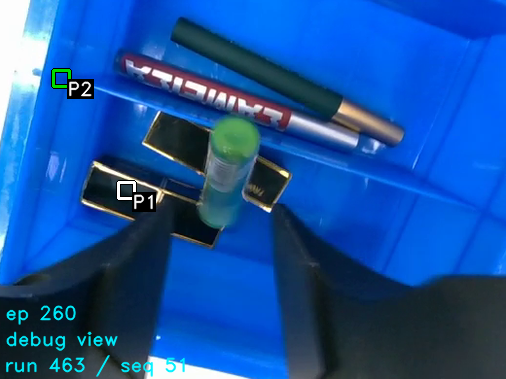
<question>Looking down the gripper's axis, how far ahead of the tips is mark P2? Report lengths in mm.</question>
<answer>28 mm from the fingertips.</answer>
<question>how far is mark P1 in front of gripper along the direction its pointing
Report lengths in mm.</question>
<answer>Mark P1 is 32 mm ahead.</answer>
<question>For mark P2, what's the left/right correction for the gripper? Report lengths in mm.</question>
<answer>I'd say 56 mm left.</answer>
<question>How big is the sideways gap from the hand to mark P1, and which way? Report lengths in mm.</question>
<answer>Roughly 50 mm left.</answer>
